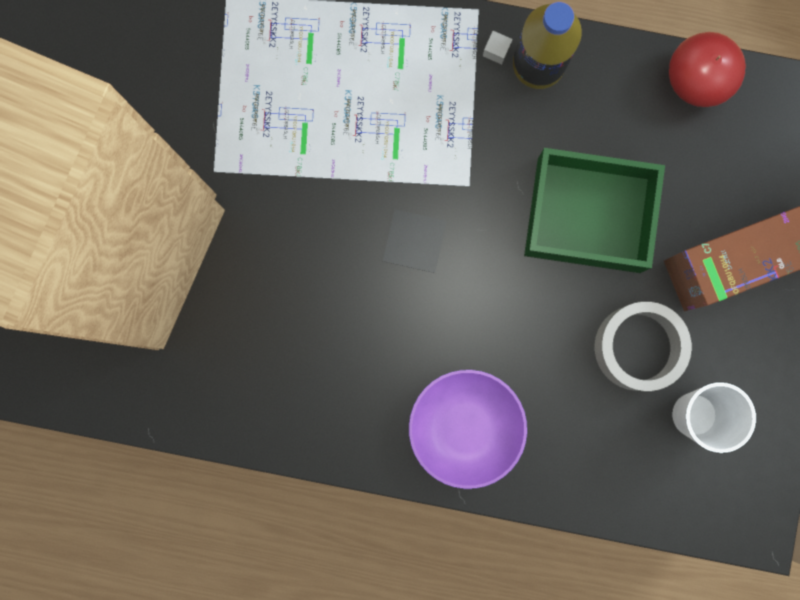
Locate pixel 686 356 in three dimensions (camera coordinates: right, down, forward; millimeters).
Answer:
(316, 62, 1192)

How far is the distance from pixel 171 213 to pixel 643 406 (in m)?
0.573

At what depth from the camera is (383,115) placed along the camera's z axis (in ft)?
4.140

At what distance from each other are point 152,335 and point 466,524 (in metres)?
1.020

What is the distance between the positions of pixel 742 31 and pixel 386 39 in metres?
1.094

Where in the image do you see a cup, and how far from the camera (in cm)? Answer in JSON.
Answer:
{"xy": [716, 417], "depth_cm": 122.6}

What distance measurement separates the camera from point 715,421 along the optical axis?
1227mm

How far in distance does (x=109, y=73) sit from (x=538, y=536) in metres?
1.197

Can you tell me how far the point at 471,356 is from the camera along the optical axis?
4.068 ft

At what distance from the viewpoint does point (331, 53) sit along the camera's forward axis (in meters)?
1.268

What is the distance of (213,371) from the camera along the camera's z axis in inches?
48.77

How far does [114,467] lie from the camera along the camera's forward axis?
2033 mm

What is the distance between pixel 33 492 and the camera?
2030mm

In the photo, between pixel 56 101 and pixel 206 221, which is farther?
pixel 206 221

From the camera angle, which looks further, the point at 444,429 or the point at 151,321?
the point at 444,429

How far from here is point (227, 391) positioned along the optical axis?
4.058ft

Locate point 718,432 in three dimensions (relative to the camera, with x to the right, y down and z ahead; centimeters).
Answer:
(35.4, 14.7, 120.1)
